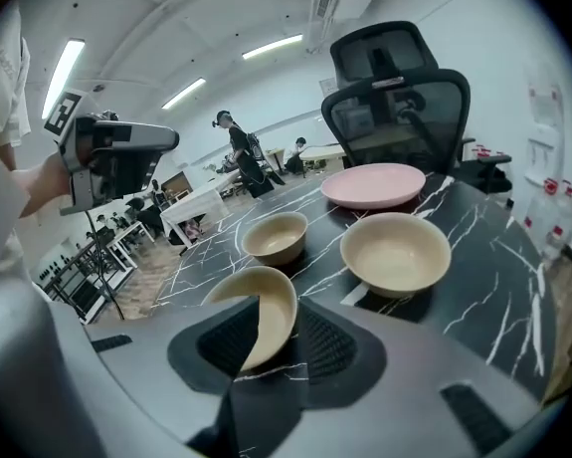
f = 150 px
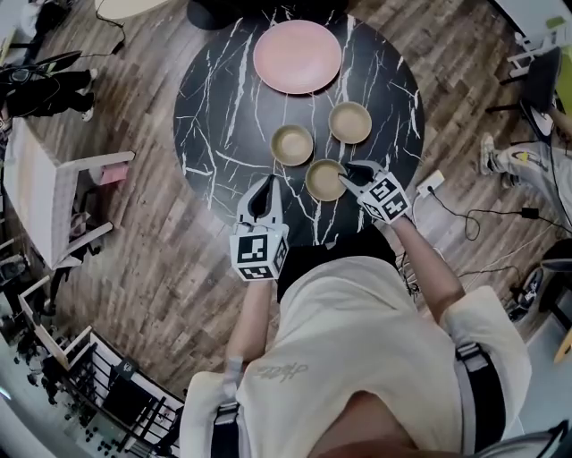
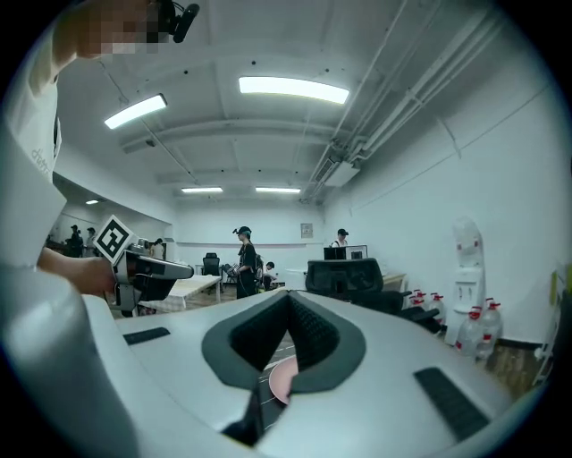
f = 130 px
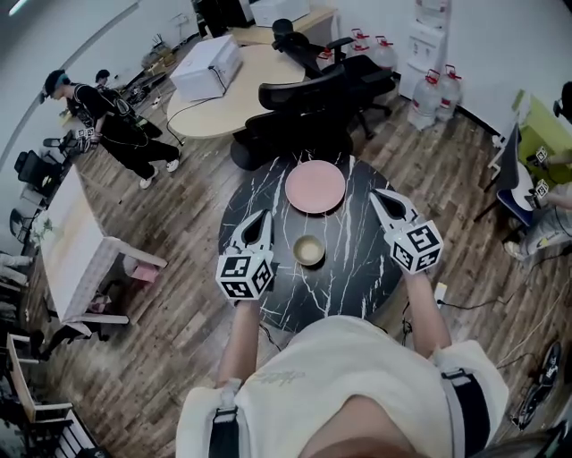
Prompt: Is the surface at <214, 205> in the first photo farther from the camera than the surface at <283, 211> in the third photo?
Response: no

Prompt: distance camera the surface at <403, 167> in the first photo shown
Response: 0.33 meters

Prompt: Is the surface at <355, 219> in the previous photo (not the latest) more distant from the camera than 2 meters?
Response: yes

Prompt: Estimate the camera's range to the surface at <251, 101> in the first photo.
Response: 3.36 meters

